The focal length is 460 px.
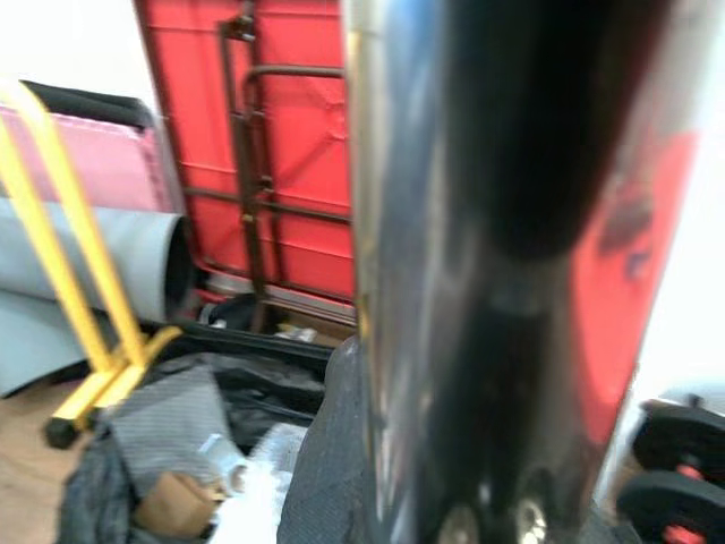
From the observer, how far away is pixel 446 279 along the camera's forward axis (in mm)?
67

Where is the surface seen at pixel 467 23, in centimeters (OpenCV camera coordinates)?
(1.3, -2.9, 5.6)

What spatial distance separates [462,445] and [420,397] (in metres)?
0.010

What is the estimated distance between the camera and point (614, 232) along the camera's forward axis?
0.222ft

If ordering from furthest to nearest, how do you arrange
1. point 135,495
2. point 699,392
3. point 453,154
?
point 699,392, point 135,495, point 453,154

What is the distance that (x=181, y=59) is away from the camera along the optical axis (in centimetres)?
90.8

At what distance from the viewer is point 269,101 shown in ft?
2.903

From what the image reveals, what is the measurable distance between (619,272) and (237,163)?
2.952ft

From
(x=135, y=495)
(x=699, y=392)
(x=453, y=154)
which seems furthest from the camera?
(x=699, y=392)

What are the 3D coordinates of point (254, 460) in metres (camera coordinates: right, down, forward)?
(-0.160, 0.295, 0.690)

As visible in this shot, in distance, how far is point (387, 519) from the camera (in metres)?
0.078

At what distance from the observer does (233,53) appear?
82.4 cm

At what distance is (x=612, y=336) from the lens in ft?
0.238

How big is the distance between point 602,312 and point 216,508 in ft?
2.725

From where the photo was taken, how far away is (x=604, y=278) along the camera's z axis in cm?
6.9

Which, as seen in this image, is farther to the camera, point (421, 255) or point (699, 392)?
point (699, 392)

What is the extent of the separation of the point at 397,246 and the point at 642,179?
0.117 feet

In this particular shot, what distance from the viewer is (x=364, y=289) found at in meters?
0.076

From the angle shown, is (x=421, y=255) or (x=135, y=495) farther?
(x=135, y=495)

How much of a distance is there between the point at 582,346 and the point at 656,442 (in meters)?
0.997

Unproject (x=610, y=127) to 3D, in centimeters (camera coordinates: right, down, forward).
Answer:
(3.3, -1.8, 6.1)

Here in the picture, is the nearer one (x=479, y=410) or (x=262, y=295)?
(x=479, y=410)
